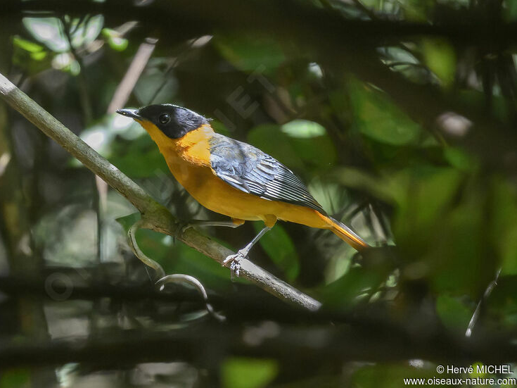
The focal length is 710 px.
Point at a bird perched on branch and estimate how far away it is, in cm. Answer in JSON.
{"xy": [233, 176], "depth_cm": 50.9}
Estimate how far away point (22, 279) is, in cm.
72.3
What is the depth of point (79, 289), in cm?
68.2
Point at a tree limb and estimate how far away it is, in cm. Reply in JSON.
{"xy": [134, 192], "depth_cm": 48.0}
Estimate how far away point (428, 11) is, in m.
0.604
